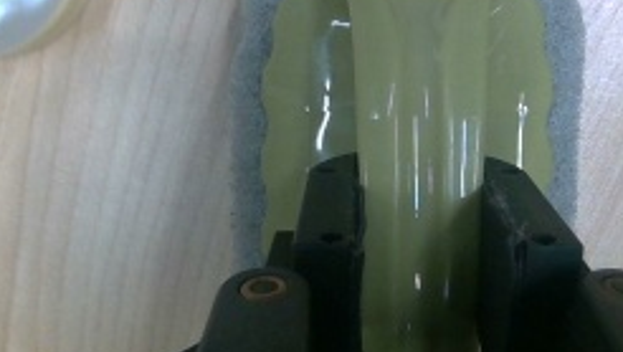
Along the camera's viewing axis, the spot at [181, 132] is 15.8 cm out.
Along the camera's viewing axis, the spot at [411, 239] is 9.1 cm out.
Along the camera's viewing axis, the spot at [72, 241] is 17.1 cm out.
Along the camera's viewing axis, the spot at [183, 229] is 16.4 cm out.
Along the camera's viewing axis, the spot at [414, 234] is 9.1 cm out.
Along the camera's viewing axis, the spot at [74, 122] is 16.3 cm out.
